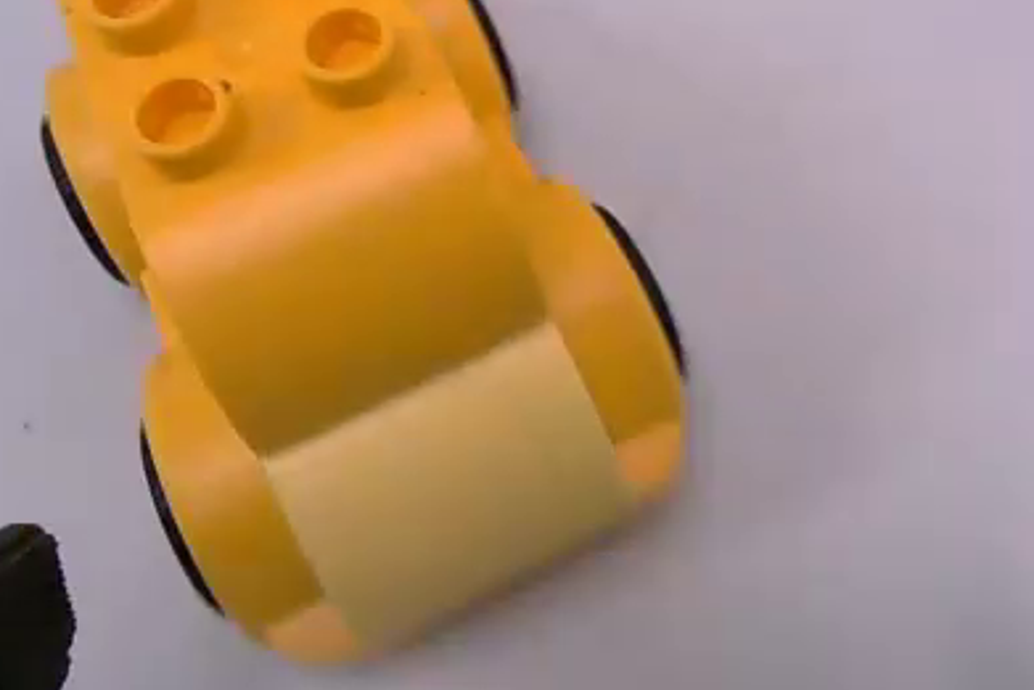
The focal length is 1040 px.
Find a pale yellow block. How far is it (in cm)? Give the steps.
Location: (466, 482)
Edges: (310, 561), (600, 418)
Size in pixels = √((600 − 310)² + (561 − 418)²) = 323 px
Actual size ≈ 3.2 cm
Depth = focal length × actual size ÷ size in pixels = 1040 × 3.2 ÷ 323 = 10.3 cm
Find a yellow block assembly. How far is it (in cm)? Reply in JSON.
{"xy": [413, 382], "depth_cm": 10.1}
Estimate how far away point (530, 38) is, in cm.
16.9
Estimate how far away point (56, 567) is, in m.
0.095
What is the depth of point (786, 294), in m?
0.145
